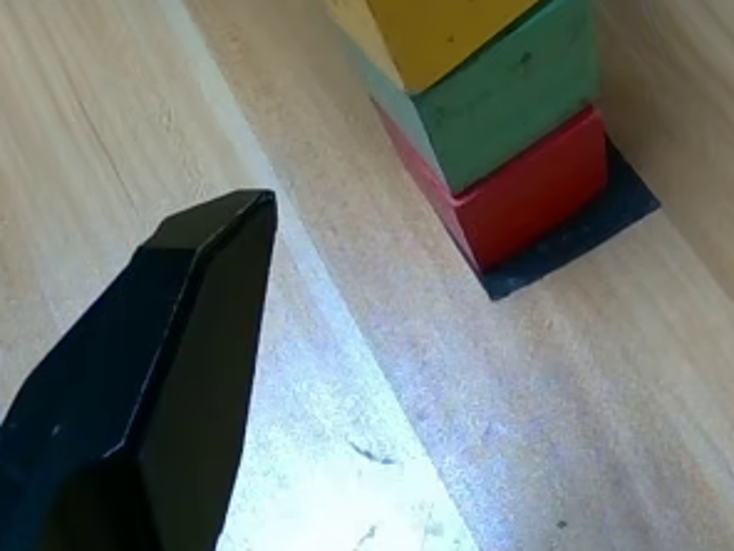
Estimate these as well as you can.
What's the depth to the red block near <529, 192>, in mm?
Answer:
around 229 mm
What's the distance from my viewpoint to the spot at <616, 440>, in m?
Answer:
around 0.226 m
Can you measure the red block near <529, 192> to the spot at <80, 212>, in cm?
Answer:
around 13.3 cm
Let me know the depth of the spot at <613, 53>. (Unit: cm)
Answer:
around 26.7 cm
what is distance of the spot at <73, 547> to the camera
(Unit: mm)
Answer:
around 82 mm
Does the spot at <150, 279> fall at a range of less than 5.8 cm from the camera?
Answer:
no
